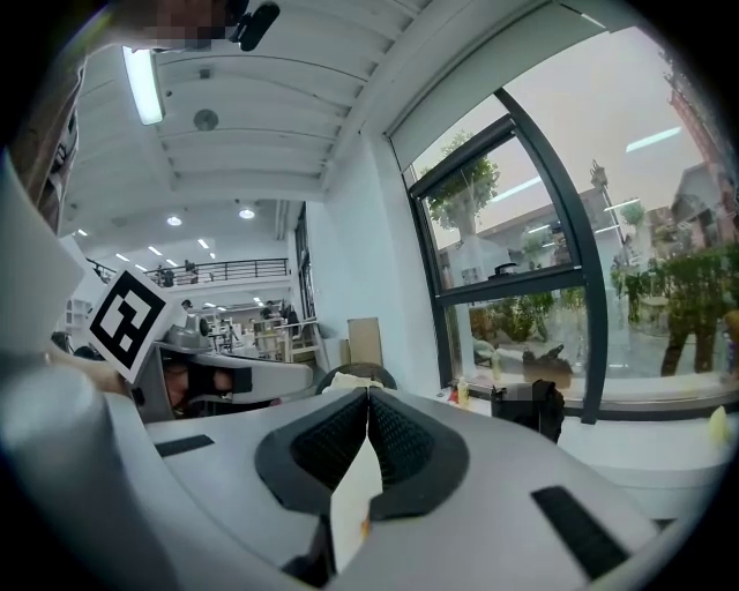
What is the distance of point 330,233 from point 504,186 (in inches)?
73.32

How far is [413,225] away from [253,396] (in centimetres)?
131.8

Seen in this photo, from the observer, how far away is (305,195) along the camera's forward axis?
2003mm

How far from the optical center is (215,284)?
5.309 m

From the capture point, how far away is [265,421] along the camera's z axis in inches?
2.34

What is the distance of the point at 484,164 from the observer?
72.6cm

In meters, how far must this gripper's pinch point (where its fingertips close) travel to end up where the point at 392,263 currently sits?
1.045

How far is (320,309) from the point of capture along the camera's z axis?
2956 mm

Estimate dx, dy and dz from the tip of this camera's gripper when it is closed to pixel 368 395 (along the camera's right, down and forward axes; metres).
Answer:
(0.007, 0.008, -0.003)

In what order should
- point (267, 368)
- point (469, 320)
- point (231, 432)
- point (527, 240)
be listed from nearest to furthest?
point (231, 432) < point (267, 368) < point (527, 240) < point (469, 320)

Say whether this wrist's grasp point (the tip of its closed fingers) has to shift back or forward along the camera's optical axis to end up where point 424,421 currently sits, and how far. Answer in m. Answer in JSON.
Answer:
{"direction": "back", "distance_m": 0.040}

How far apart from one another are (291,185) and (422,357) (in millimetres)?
2381

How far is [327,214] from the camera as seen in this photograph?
2.144 metres

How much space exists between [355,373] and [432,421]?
4.216 ft

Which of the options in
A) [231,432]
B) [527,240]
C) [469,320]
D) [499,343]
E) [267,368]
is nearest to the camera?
[231,432]

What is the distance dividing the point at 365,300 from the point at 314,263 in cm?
196.9

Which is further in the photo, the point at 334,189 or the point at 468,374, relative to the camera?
the point at 334,189

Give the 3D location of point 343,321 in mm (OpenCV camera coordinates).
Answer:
(-304, 247, 2011)

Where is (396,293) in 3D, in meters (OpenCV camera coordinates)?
(0.173, -0.043, 1.094)

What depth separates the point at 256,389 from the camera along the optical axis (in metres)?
0.111

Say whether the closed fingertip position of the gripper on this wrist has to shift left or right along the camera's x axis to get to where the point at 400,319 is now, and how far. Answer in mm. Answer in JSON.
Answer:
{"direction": "right", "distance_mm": 202}

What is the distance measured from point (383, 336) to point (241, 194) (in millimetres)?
2269

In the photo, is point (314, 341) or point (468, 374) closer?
point (468, 374)

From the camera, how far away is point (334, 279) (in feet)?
7.078

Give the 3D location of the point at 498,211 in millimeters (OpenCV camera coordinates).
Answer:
(695, -480, 750)

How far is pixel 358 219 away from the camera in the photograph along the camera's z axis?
1426 millimetres

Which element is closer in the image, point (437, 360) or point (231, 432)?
point (231, 432)
